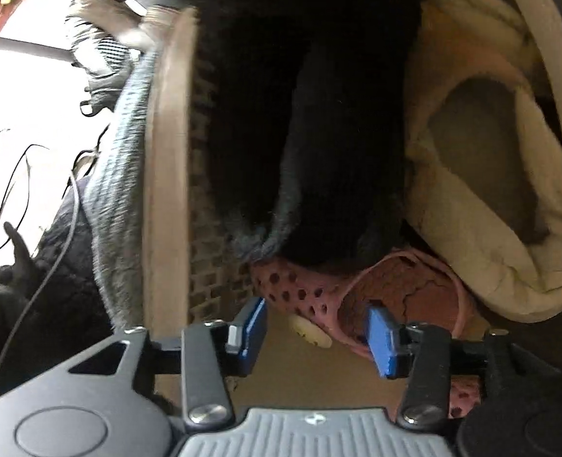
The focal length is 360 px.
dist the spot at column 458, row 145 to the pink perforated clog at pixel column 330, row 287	11.5 cm.
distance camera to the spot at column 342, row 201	16.3 cm.
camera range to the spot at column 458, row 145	19.6 cm.
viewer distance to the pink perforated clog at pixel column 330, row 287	20.6 cm.
